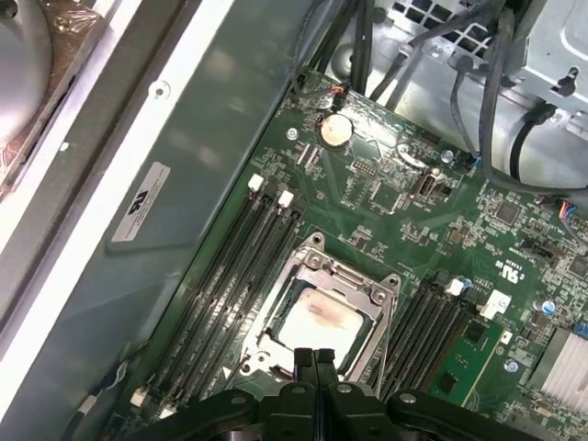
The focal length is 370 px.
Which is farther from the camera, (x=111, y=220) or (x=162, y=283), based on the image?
(x=162, y=283)

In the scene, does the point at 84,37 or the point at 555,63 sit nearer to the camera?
the point at 555,63

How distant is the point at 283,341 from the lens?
22.5 cm

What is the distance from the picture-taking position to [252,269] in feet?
0.760

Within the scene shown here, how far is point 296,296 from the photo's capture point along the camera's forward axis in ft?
0.749

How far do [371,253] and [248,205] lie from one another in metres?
0.084

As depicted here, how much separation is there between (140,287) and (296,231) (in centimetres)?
10.0

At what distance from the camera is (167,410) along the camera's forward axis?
21.6cm

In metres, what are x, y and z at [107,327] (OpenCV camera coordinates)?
(-0.081, 0.045, 0.159)

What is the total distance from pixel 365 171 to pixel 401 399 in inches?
6.12

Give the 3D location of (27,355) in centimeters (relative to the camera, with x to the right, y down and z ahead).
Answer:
(-6.3, 3.1, 8.5)

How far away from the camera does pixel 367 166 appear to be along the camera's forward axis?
9.24 inches

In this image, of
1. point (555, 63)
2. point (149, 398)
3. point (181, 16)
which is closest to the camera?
point (181, 16)

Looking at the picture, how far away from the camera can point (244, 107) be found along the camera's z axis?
179 mm

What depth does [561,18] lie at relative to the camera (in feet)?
0.503

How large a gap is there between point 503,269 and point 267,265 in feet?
0.497

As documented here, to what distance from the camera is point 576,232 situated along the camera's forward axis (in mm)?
234

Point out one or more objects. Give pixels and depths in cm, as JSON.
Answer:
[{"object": "silver cpu cover", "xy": [317, 266], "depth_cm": 22.8}]
